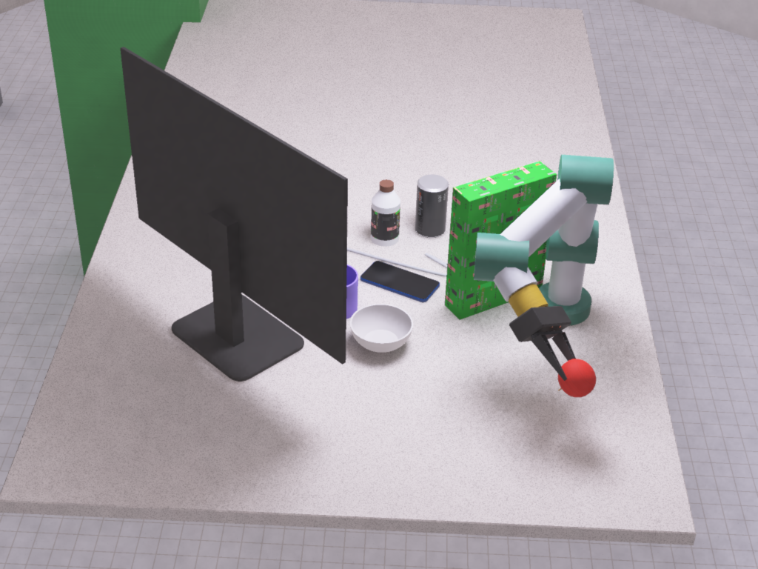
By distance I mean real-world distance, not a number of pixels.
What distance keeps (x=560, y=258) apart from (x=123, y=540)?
1459 millimetres

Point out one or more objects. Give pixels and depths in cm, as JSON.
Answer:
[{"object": "bottle", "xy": [385, 215], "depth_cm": 255.0}]

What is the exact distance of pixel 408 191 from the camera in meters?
2.771

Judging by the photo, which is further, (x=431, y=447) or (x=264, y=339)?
(x=264, y=339)

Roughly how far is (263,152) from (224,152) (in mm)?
116

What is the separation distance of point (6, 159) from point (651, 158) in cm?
242.0

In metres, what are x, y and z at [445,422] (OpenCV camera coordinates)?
(0.116, 0.242, 2.172)

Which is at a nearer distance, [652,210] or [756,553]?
[756,553]

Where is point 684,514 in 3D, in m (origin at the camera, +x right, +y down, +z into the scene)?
(0.495, 0.373, 2.012)

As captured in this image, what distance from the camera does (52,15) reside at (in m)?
3.445

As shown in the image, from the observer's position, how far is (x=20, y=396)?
356.0cm

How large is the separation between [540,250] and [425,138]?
0.643m

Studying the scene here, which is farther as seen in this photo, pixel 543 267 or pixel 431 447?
pixel 543 267

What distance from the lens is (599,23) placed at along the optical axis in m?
5.670

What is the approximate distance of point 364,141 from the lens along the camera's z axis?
9.658 feet

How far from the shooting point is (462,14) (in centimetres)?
352.7

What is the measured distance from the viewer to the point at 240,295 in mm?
2255

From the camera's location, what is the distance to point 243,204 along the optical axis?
2.125 metres
